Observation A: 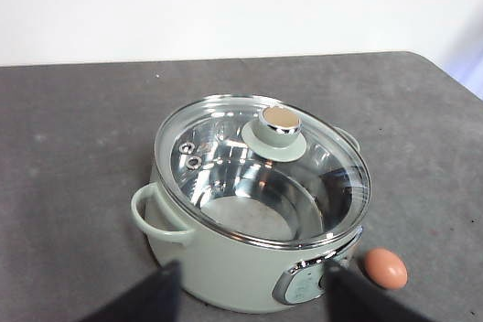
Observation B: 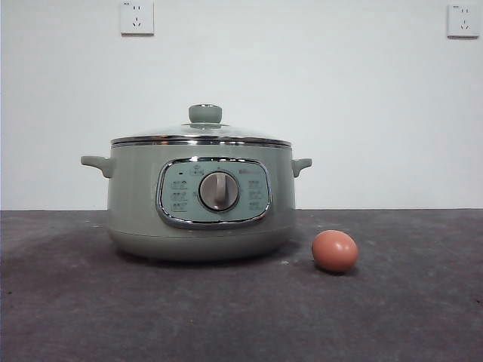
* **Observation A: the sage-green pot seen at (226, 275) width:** 22 centimeters.
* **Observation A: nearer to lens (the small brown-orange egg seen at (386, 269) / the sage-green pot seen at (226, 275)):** The sage-green pot.
